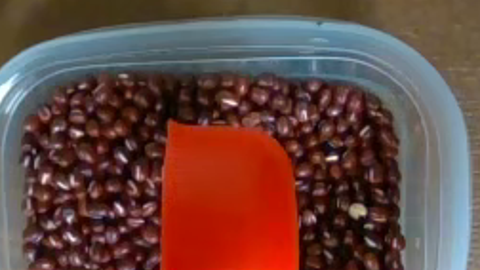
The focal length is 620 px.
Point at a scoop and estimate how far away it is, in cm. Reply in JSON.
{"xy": [229, 229], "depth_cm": 12.0}
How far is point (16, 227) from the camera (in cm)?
22.5
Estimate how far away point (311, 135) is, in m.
0.21
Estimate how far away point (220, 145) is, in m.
0.13
